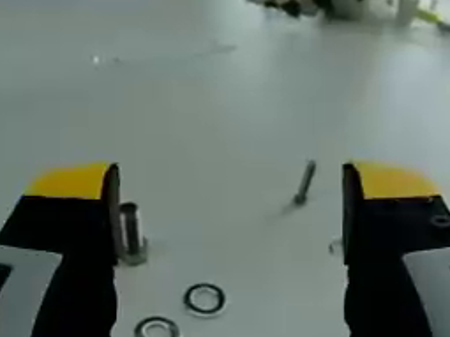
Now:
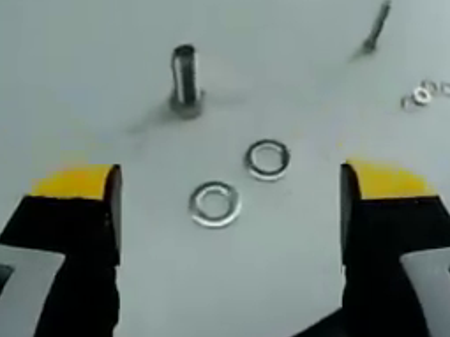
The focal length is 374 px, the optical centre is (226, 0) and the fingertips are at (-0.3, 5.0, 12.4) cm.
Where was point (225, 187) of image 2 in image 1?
[167, 322]
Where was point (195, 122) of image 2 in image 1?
[139, 268]
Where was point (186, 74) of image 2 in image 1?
[130, 227]
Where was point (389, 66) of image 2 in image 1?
[317, 215]
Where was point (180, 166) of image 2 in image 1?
[126, 303]
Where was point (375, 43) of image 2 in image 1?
[304, 196]
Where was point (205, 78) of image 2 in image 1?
[146, 228]
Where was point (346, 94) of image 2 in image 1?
[276, 243]
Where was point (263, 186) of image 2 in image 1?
[201, 321]
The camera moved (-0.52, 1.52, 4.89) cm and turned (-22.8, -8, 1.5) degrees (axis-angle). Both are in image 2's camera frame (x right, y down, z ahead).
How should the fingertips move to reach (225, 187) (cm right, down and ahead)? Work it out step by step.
Match in image 1: (167, 322)
Lens distortion: too large to triangulate
Estimated depth ≈ 24.5 cm
Right of the camera ≈ 0.0 cm
Down from the camera ≈ 13.4 cm
From the fingertips = (right, down, depth) − fingertips = (0.0, 13.4, 24.5) − (-0.3, 5.0, 12.4) = (0.3, 8.4, 12.1) cm
Would closing now pinch that exact spot? no
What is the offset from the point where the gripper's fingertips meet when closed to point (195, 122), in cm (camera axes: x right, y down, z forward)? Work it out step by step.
Match in image 1: (139, 268)
Lens distortion: too large to triangulate
Estimated depth ≈ 28.8 cm
Right of the camera ≈ -2.5 cm
Down from the camera ≈ 9.8 cm
From the fingertips = (right, down, depth) − fingertips = (-2.5, 9.8, 28.8) − (-0.3, 5.0, 12.4) = (-2.2, 4.8, 16.4) cm
Would closing now pinch that exact spot? no
